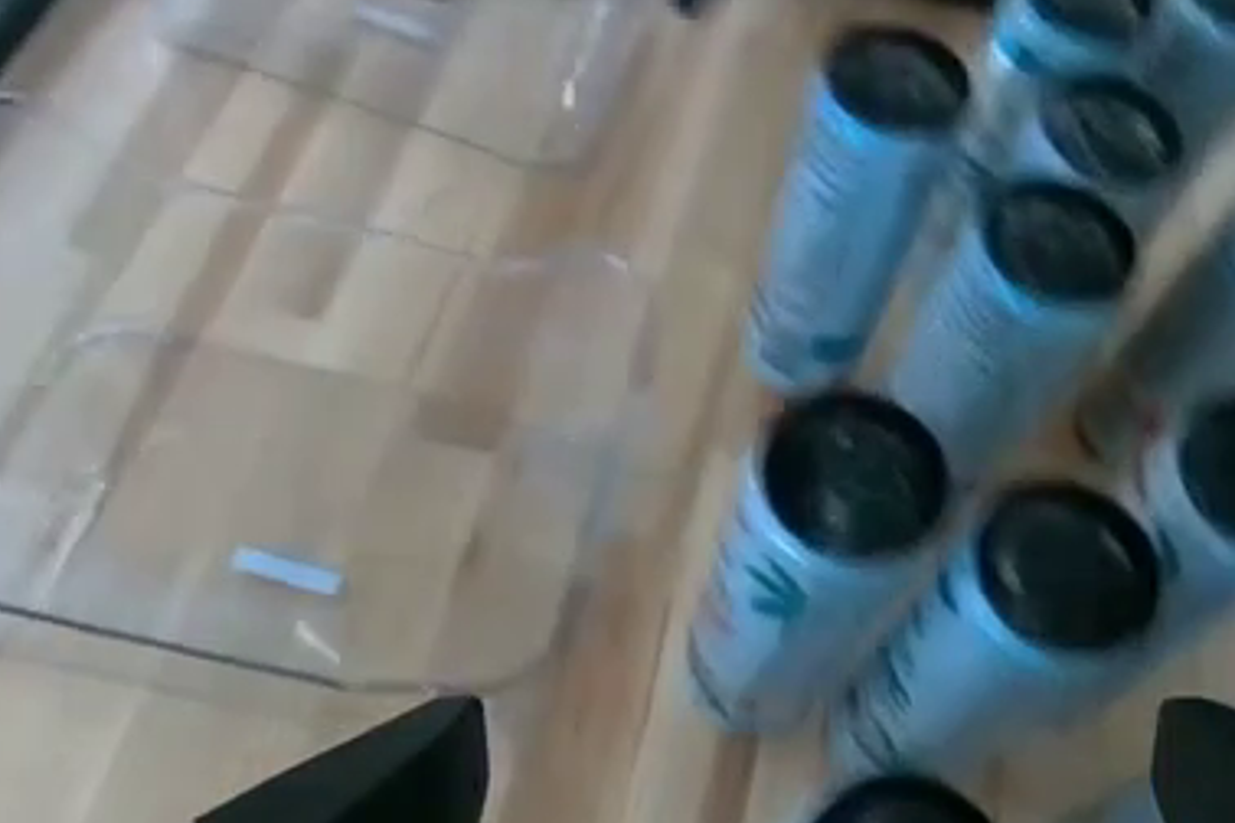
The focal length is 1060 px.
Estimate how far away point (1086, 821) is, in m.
0.391
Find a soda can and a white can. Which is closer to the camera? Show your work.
Soda can: at (844, 488), depth ≈ 28.2 cm
White can: at (1017, 311), depth ≈ 32.9 cm
Depths: 28.2 < 32.9
Closer to the camera: soda can
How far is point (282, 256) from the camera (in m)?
0.469
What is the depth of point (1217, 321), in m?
0.403
